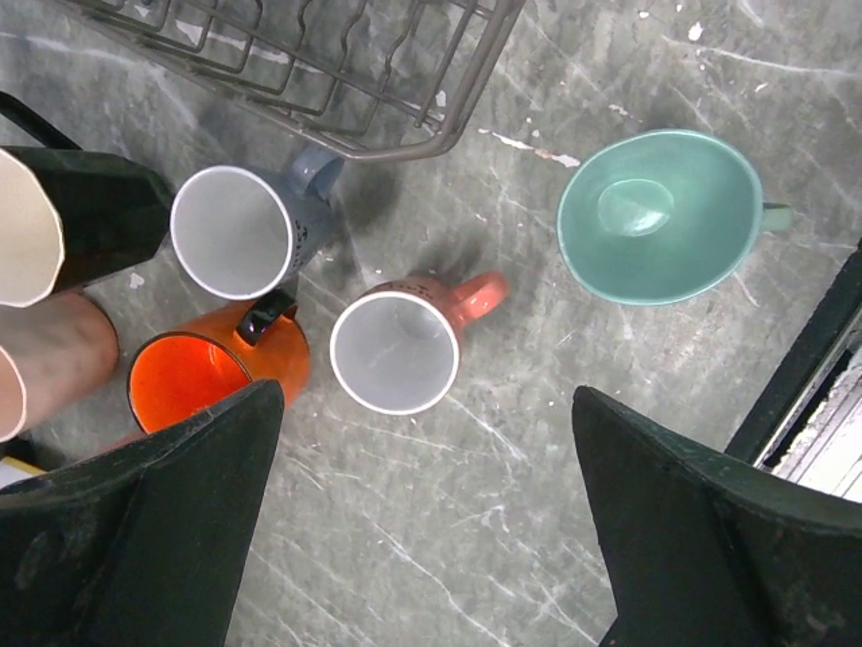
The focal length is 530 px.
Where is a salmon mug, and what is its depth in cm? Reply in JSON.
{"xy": [58, 343], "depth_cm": 35.4}
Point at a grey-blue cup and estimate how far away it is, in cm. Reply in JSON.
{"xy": [249, 225], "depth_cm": 32.5}
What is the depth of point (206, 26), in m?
0.323
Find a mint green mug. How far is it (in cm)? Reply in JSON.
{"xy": [663, 212], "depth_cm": 31.1}
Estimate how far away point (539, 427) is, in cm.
36.8
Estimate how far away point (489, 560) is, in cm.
41.0
